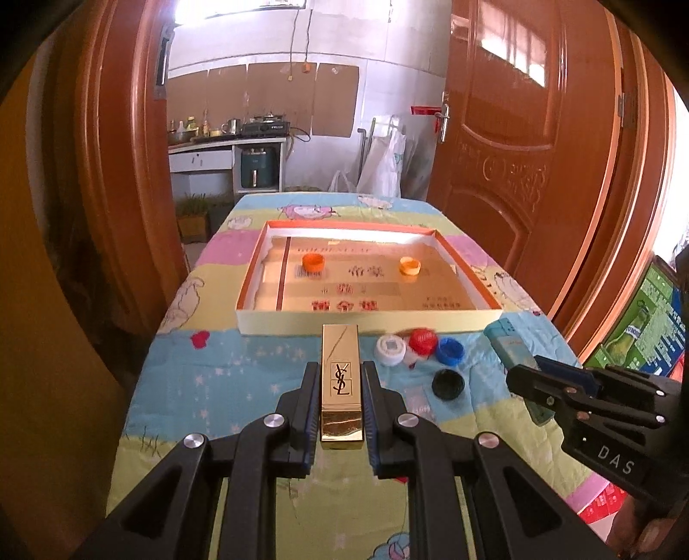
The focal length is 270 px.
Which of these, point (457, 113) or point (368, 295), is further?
point (457, 113)

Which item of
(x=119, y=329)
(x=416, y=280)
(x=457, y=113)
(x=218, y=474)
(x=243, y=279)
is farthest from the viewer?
(x=457, y=113)

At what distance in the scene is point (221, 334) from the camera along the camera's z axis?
0.249 meters

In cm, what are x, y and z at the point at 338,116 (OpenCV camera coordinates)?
(-2.9, -149.4, 175.5)

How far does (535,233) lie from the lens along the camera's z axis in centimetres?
57.3

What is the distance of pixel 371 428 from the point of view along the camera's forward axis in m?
0.077

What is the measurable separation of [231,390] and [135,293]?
0.485ft

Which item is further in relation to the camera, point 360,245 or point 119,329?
point 360,245

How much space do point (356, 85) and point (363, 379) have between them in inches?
91.13

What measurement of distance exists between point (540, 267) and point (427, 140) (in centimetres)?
132.2

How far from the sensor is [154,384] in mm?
187

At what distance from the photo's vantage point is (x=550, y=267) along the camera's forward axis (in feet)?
1.755

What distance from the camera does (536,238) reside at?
572 millimetres

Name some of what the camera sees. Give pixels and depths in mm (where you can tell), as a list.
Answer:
- shallow box tray (362, 325)
- gold YSL lipstick case (341, 381): 110 mm
- yellow-orange cap (409, 266): 371 mm
- orange cap (313, 262): 347 mm

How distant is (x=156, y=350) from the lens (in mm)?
218

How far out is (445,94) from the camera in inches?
33.04

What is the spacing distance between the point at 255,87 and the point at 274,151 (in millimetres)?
709

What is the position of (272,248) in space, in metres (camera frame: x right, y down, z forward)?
(-0.107, -0.081, 0.391)
